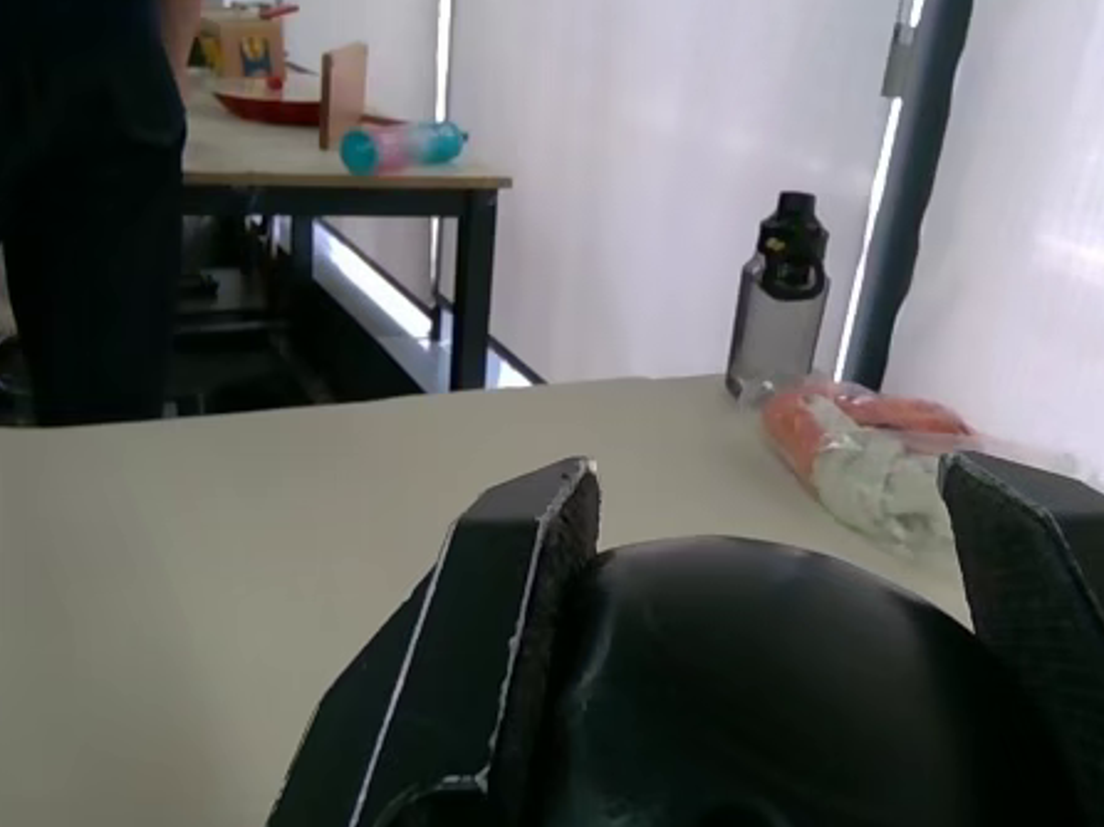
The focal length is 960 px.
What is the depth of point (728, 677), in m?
0.068
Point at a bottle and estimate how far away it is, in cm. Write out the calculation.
Pixel: (783, 290)
Edge pixels: (770, 377), (797, 193)
Apparent size = sqrt((797 - 770)^2 + (377 - 193)^2) = 186 px
Real size: about 18.4 cm
Distance = focal length * real size / apparent size = 960 * 18.4 / 186 = 95.0 cm
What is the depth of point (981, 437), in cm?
83.0
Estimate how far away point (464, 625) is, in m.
0.067
